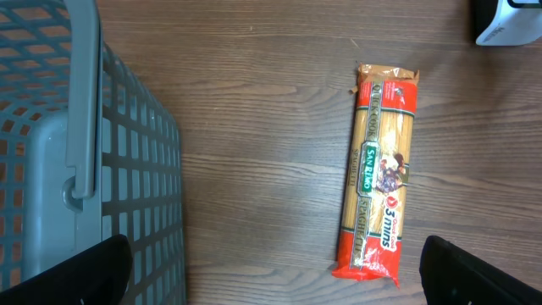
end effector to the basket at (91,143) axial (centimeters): 8.0
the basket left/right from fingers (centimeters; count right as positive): -11.0
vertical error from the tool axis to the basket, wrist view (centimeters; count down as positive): -0.5
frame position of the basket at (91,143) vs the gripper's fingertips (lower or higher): higher
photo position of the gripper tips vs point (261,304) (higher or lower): higher
